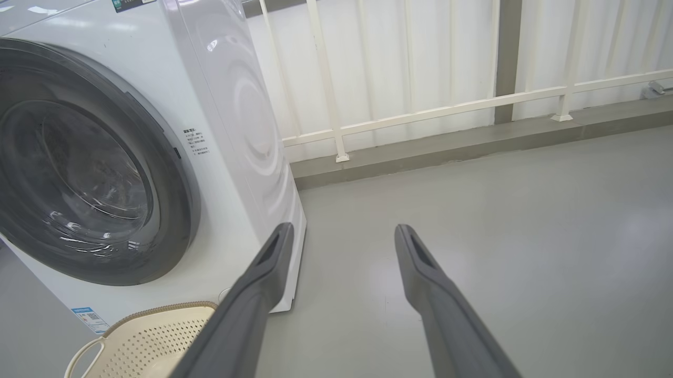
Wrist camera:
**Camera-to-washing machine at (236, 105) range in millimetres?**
525 mm from the camera.

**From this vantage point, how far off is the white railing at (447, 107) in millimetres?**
It's roughly 1208 mm from the lens.

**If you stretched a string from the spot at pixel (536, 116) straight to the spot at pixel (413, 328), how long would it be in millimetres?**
About 1345 mm, straight-line.

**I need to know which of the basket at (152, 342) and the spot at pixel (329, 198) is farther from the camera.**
The spot at pixel (329, 198).

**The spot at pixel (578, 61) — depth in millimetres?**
About 1126 mm.

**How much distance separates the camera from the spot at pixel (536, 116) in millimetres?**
It's about 1307 mm away.

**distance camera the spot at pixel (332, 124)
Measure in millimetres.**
That's 1177 mm.

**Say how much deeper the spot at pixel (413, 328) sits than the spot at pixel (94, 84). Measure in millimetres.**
Close to 188 mm.

